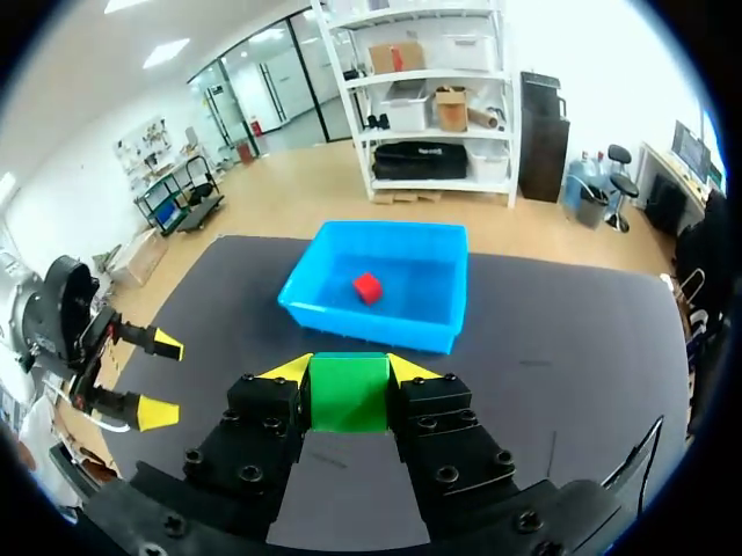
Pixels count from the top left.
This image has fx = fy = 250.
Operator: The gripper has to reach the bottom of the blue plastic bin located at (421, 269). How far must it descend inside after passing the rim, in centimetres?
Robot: 6.8 cm
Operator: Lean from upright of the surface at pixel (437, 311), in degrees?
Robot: 88°
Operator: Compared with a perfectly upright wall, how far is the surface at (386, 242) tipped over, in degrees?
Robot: 4°
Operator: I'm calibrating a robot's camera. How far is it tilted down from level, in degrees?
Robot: 48°
